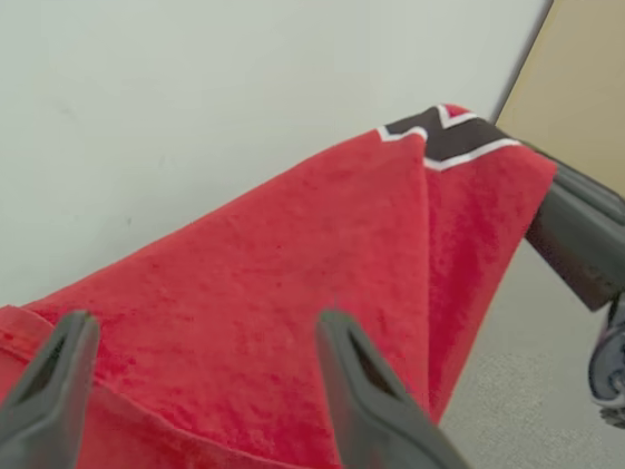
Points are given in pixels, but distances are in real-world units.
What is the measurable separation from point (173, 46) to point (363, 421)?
0.720 meters

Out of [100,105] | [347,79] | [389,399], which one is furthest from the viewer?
[347,79]

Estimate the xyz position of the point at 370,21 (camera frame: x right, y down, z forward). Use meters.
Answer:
(0.098, -0.381, 1.054)

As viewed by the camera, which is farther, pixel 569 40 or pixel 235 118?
pixel 569 40

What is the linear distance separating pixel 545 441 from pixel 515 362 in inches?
3.74

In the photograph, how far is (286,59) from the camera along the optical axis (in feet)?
3.006

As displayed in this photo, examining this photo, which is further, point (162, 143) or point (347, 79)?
point (347, 79)

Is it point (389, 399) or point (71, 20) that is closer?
point (389, 399)

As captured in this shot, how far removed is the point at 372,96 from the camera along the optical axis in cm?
118.8

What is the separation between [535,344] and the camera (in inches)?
24.31

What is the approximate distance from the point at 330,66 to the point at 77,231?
0.544m

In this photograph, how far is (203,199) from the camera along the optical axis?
913mm

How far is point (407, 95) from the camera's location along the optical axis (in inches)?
51.37

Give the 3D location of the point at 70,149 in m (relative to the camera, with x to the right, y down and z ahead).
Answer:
(-0.304, -0.111, 0.657)

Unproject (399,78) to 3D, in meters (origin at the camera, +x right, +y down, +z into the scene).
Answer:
(0.173, -0.324, 1.232)

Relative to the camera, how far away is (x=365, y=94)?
116.2cm

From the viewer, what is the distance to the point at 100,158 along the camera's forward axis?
70.2 cm

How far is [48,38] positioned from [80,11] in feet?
0.160

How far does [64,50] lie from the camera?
1.947 ft

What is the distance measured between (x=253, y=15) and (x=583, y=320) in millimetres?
583

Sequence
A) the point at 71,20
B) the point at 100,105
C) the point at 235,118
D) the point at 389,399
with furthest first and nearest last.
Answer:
the point at 235,118 > the point at 100,105 > the point at 71,20 > the point at 389,399

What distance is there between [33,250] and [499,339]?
0.571 m

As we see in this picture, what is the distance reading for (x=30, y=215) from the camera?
2.128 feet
